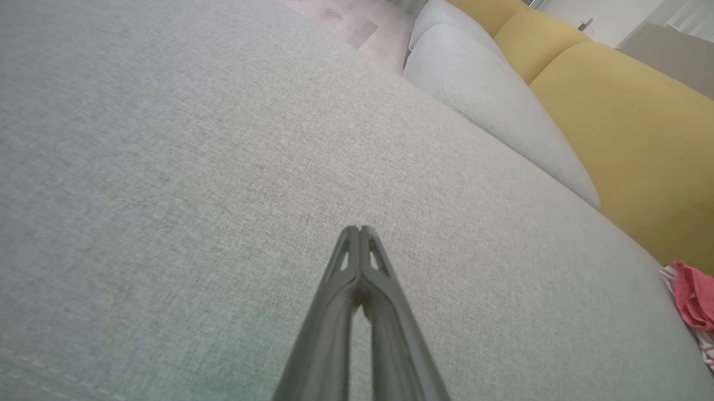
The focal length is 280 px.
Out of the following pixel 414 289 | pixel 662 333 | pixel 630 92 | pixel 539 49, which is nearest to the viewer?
pixel 414 289

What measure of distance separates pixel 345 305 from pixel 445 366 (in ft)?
0.41

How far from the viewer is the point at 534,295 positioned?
8.66 inches

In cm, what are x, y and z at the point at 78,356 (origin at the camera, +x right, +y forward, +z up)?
(-10.3, 9.5, -5.8)

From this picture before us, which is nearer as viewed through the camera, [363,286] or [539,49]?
[363,286]

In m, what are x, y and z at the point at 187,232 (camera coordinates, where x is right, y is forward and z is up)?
(-0.084, 0.136, -0.016)

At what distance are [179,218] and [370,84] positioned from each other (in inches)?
9.92

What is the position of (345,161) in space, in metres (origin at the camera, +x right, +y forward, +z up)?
(-0.009, 0.211, 0.029)

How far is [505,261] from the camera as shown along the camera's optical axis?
22.7 centimetres

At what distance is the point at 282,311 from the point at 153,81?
0.553 feet

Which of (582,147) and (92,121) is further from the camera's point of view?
(582,147)

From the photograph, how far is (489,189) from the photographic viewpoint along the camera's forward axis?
28.9cm

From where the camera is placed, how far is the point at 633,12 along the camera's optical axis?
58.14 inches

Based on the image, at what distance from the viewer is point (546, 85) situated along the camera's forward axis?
1.33m

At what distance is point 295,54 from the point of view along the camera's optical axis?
284mm

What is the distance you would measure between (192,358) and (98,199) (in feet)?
0.28

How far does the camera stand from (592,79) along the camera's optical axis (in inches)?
42.09

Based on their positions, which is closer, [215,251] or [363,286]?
[363,286]

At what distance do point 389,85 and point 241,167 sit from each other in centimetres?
24.6

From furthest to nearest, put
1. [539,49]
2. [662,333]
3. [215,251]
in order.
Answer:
[539,49] > [662,333] > [215,251]

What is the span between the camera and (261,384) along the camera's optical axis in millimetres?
116

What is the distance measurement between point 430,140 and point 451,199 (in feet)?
0.27

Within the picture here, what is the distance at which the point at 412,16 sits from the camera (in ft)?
10.34
